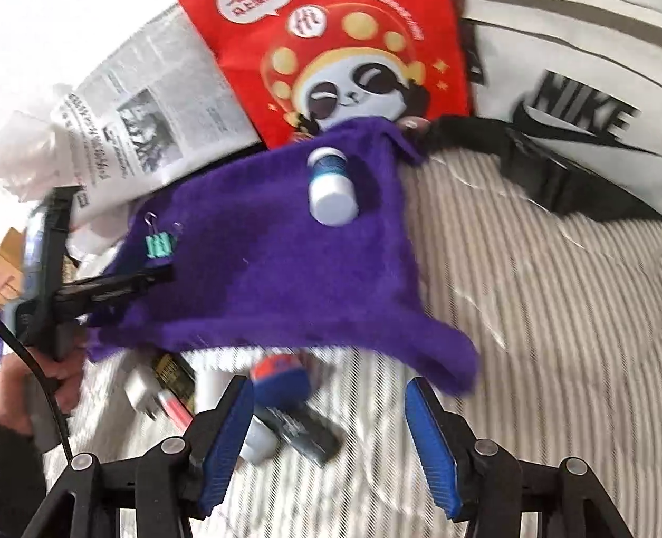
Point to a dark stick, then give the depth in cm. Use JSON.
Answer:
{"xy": [307, 432], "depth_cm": 17.2}

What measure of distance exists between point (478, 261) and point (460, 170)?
10.7 cm

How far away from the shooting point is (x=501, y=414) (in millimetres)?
149

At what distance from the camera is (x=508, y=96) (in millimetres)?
230

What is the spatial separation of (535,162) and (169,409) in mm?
337

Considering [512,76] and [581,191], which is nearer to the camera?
[581,191]

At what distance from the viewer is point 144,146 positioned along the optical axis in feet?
1.108

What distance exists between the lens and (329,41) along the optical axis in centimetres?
24.3

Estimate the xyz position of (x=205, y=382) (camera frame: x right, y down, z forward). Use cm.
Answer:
(-8.5, 7.5, 19.8)

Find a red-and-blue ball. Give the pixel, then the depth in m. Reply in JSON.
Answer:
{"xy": [281, 377], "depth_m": 0.184}

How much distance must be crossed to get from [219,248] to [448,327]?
0.238 meters

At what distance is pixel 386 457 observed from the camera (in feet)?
0.515

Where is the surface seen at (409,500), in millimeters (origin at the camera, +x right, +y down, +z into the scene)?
(43, 122, 137)

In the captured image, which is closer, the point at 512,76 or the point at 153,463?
the point at 153,463

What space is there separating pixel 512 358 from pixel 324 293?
0.137m

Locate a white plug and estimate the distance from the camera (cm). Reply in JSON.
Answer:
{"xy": [141, 393], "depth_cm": 21.6}

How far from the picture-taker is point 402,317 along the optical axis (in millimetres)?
167

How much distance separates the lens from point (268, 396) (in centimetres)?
18.3

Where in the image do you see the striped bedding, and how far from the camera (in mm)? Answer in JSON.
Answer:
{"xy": [560, 364], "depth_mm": 150}

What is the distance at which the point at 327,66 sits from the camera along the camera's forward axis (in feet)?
0.861
